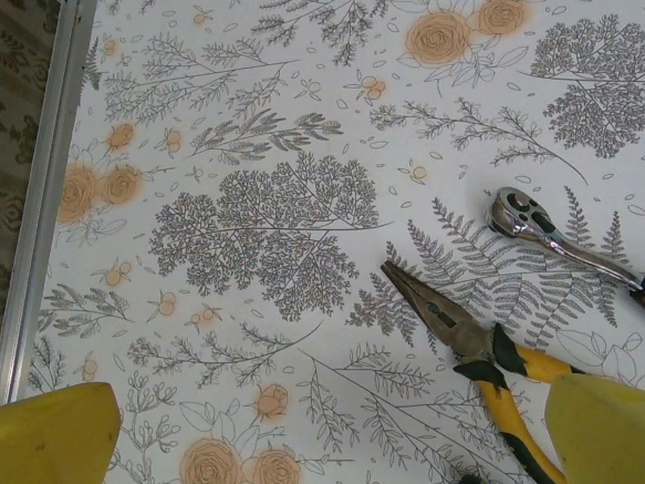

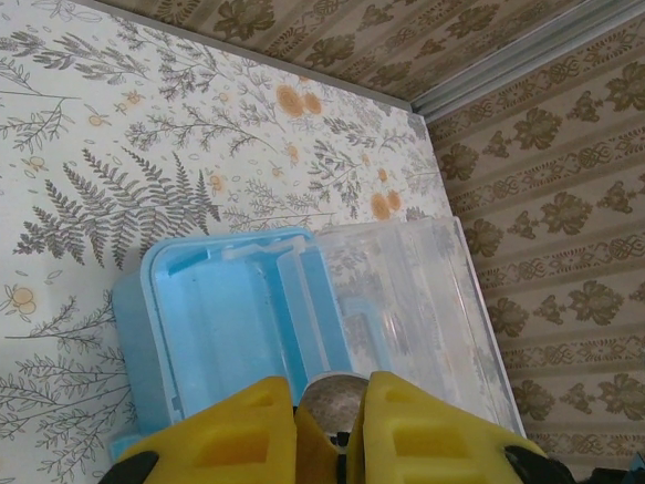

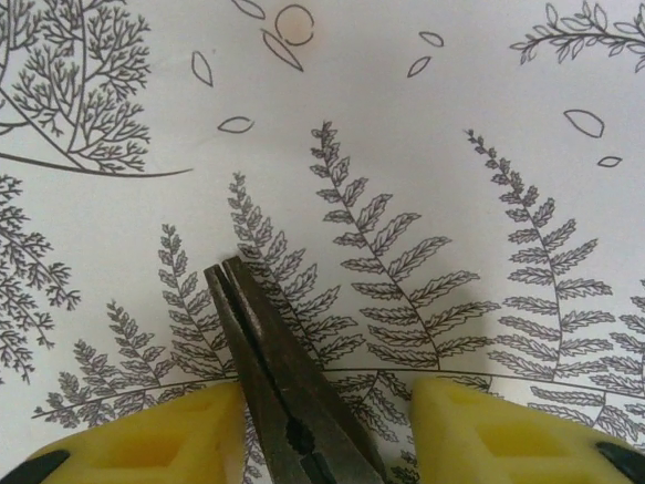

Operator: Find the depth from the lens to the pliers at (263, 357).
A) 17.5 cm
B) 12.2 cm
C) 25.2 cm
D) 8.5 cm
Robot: D
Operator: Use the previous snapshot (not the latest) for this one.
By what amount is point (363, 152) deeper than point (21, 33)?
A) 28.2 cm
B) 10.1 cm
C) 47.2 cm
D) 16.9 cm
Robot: A
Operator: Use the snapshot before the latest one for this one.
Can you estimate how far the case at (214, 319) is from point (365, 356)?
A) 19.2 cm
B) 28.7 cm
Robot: A
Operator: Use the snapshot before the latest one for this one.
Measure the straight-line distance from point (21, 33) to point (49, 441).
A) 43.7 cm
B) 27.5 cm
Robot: B
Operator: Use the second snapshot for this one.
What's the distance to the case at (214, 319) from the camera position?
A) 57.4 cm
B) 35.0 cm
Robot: B
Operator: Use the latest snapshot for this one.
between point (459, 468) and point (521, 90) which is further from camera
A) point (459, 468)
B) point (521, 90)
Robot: B
